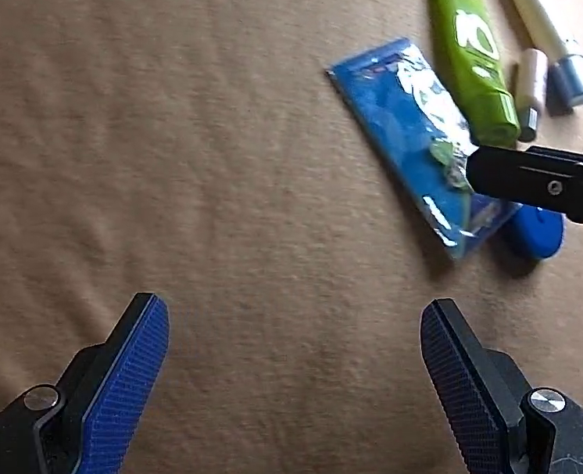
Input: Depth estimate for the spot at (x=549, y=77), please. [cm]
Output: 31.1
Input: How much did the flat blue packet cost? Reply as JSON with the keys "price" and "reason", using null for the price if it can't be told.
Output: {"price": null, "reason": "The photo does not show what the packet cost."}
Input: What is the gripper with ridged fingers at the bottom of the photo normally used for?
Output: It is normally used for grasping and picking up objects.
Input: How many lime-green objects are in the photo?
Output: There is one lime-green object.
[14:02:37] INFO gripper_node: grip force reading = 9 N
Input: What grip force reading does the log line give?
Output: The log line gives a grip force reading of 9 N.
